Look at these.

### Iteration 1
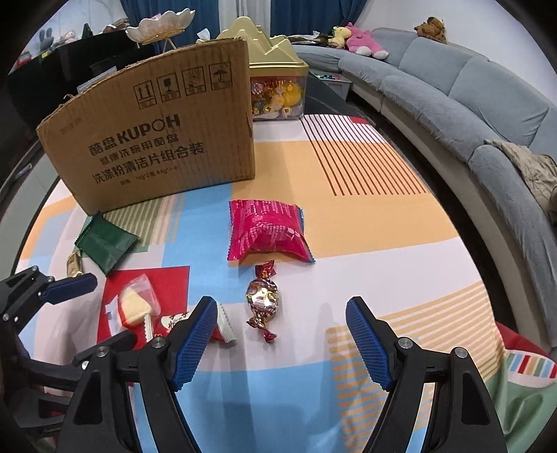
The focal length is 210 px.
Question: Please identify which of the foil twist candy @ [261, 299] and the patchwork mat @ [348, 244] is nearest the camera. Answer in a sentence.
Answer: Pretty sure it's the foil twist candy.

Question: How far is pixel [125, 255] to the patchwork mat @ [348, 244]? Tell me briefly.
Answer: Best guess: 217 mm.


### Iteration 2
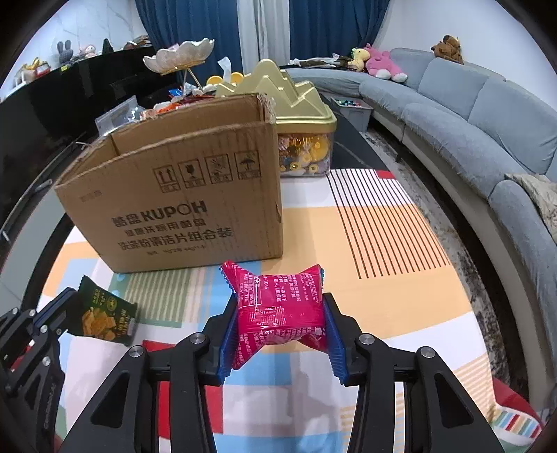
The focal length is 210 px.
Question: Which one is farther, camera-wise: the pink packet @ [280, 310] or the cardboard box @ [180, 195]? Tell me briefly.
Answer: The cardboard box, by depth.

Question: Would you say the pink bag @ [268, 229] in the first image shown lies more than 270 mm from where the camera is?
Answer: no

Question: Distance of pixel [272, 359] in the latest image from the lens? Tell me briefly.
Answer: Close to 172 mm.

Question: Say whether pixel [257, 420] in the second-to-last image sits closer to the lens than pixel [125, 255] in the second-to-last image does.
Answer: yes

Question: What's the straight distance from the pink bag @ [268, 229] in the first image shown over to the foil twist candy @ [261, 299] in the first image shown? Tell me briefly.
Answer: roughly 49 mm

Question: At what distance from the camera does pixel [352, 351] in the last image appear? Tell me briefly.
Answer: Estimated at 68 mm.

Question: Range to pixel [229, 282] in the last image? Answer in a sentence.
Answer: I'd say 106 mm.

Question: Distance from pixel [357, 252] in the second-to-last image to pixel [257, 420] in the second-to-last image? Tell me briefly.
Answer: Around 156 mm, point to point.

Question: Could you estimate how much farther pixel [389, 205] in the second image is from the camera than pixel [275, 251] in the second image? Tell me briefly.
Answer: by 67 mm

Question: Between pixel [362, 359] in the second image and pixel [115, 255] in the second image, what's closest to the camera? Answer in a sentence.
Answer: It looks like pixel [362, 359] in the second image is nearer.

